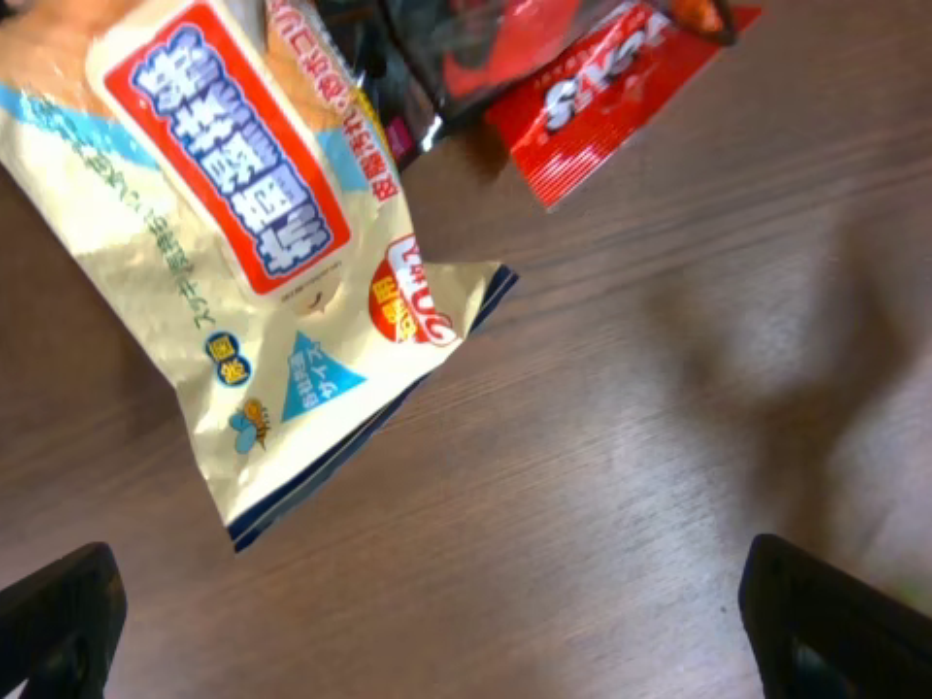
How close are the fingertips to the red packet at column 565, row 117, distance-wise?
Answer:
roughly 7.9 in
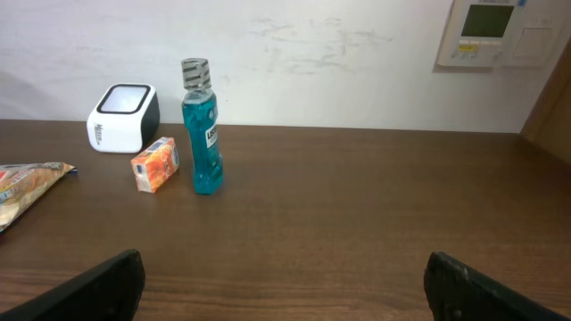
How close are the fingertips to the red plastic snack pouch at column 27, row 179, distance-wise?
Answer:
roughly 16.6 in
